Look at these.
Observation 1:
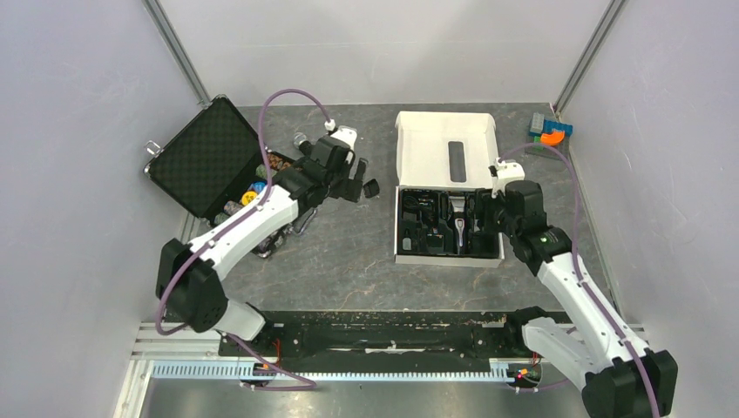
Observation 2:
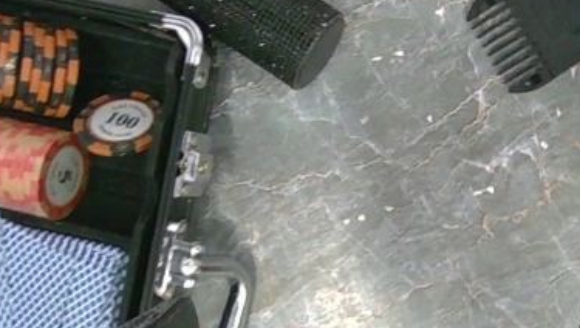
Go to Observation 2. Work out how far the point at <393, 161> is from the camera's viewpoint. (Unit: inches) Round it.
~12 in
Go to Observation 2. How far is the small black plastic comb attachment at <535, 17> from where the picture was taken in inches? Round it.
~11 in
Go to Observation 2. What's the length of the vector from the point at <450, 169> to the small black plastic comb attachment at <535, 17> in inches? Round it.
~3 in
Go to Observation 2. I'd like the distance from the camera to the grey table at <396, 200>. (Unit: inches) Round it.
~12 in
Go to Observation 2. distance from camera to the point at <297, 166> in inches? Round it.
~13 in
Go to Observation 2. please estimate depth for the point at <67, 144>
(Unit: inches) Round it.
~12 in
